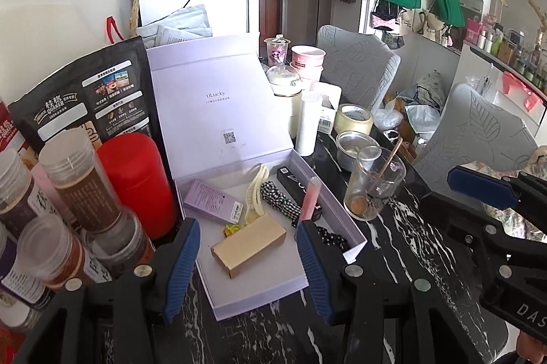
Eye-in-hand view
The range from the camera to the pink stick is 27 cm.
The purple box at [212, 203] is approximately 5 cm in width.
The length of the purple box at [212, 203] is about 9 cm.
